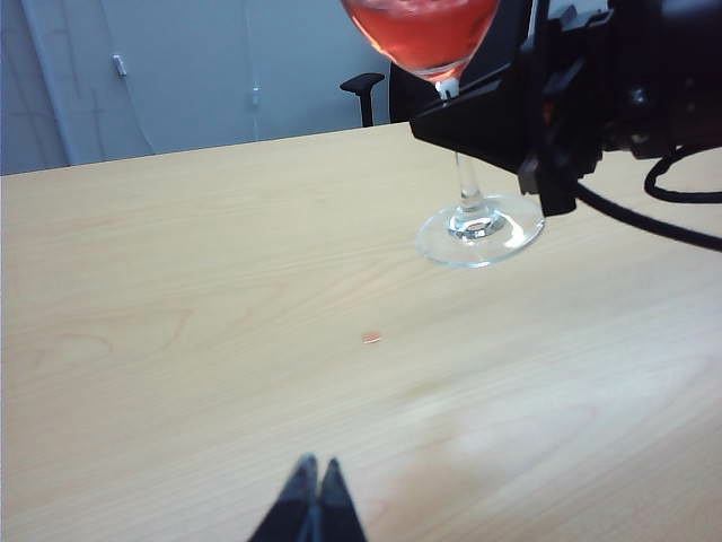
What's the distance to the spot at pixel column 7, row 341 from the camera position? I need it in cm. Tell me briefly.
It's about 34.7 centimetres away.
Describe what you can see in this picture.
A black robotic gripper holds a stemmed glass of red liquid above a light wooden table, with the tip of another dark gripper at the bottom and part of a black chair in the background.
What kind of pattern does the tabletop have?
Light wood grain
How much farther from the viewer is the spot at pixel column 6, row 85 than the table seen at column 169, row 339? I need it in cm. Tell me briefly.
Close to 111.8 centimetres.
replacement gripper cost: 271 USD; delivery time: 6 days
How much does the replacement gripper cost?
271 USD
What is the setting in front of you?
A light wooden table in a room with a pale blue-grey wall.
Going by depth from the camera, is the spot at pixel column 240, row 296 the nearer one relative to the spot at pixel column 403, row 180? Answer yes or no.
yes
